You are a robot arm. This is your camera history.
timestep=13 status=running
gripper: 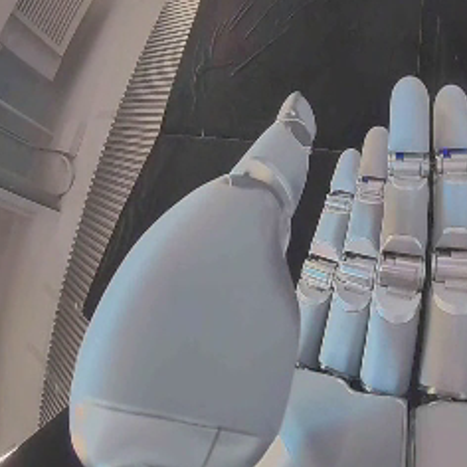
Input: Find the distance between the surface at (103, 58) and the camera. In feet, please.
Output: 5.6 ft
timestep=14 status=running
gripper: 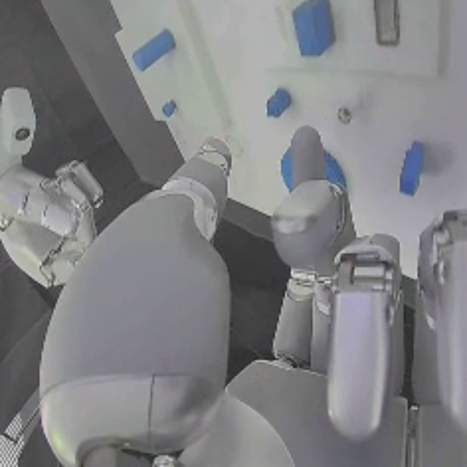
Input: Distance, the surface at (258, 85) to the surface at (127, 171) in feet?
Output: 4.1 ft
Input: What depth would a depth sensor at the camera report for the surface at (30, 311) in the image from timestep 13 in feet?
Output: 4.9 ft
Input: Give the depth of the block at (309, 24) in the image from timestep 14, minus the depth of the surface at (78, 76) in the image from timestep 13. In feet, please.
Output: -5.4 ft
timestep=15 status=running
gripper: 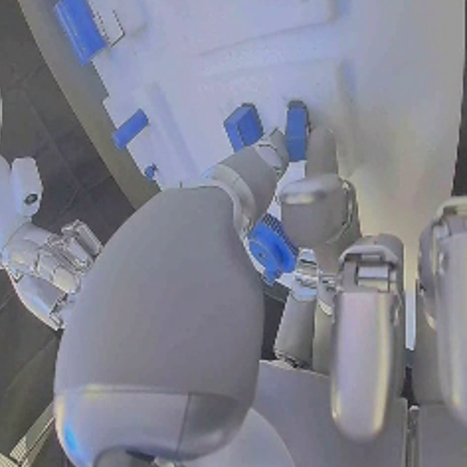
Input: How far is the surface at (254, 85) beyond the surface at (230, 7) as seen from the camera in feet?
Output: 0.1 ft
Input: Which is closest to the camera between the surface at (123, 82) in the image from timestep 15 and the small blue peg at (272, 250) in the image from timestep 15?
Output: The small blue peg at (272, 250) in the image from timestep 15
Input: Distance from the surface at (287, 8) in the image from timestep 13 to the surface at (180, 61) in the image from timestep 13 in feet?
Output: 1.8 ft
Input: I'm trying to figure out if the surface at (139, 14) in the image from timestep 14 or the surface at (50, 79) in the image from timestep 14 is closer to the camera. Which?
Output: The surface at (139, 14) in the image from timestep 14
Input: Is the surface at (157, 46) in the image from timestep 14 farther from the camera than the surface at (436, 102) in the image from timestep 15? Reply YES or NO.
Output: YES
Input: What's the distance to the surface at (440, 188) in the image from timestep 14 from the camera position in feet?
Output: 0.5 ft
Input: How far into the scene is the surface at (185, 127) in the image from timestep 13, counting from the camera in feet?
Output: 3.5 ft
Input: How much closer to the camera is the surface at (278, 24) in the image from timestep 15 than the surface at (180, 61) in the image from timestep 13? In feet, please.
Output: 3.5 ft
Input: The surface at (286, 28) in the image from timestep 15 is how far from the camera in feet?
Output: 0.3 ft
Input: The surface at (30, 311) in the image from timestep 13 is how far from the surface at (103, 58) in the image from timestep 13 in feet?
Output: 4.9 ft
